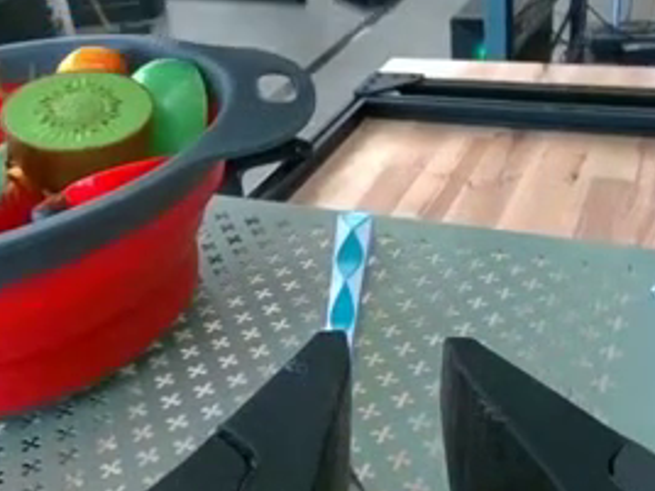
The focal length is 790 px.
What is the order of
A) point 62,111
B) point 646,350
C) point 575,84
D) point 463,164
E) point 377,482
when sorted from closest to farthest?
point 377,482 → point 646,350 → point 62,111 → point 463,164 → point 575,84

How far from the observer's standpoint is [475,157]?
74.6 cm

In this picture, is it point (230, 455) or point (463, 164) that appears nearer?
point (230, 455)

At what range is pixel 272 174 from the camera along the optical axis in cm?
73.5

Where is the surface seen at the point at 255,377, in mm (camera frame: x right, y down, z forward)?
(-24, 44, 264)

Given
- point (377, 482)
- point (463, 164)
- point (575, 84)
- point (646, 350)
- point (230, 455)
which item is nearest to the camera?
point (230, 455)

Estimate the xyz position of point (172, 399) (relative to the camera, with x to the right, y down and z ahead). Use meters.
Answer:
(-0.051, 0.050, 0.259)

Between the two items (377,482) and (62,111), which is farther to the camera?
(62,111)

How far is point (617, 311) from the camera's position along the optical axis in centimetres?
27.2

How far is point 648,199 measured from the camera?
2.107 ft

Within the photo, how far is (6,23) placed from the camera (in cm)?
360.1

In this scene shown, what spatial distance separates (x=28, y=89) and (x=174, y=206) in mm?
93

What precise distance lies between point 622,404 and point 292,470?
0.629 ft

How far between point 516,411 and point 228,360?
0.20m

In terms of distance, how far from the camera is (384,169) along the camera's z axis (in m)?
0.75

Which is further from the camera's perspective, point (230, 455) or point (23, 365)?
point (23, 365)

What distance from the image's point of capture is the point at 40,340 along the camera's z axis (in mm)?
228

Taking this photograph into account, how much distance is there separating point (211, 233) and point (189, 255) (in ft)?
0.24

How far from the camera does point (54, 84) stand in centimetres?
28.8

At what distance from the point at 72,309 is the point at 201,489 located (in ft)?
0.57

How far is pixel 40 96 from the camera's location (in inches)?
11.09

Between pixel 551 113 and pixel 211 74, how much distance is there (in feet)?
1.82

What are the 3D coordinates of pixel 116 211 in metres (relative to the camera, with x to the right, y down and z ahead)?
(-0.056, -0.009, 0.209)
